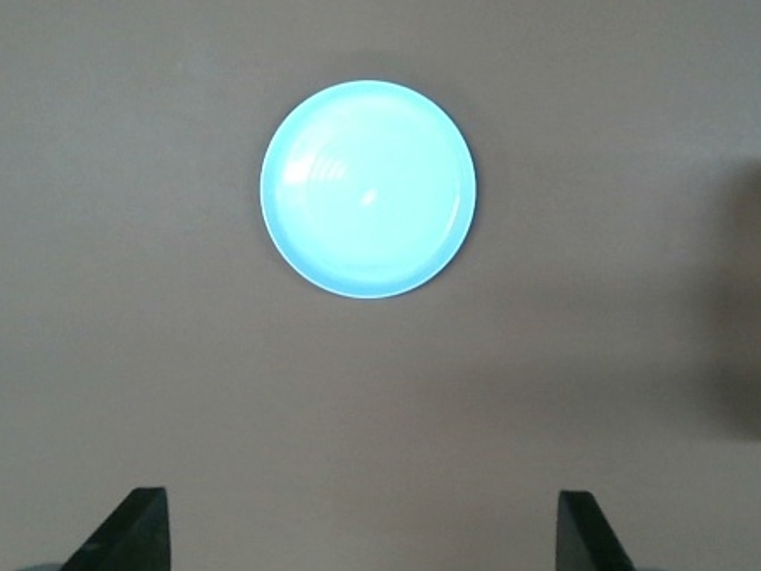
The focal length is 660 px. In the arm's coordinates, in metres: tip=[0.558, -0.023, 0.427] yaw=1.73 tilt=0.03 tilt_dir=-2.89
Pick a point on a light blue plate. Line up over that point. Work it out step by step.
Light blue plate: at (370, 190)
Spot straight below the gripper: (394, 318)
Gap right in the picture ≈ -0.019 m
Gap up in the picture ≈ 0.114 m
Picture right, in the arm's axes = (cos(yaw), sin(yaw)) = (cos(1.73), sin(1.73)) = (-0.159, 0.987)
Picture up, in the arm's axes = (-sin(yaw), cos(yaw)) = (-0.987, -0.159)
Move = gap right × picture right + gap up × picture up = -0.019 × (-0.159, 0.987) + 0.114 × (-0.987, -0.159) = (-0.109, -0.037) m
Goal = tip + move = (0.558, -0.023) + (-0.109, -0.037) = (0.449, -0.060) m
Distance to move = √((-0.109)² + (-0.037)²) = 0.115 m
Lined up already (within 0.02 m)? 0.115 ≥ 0.02, so no
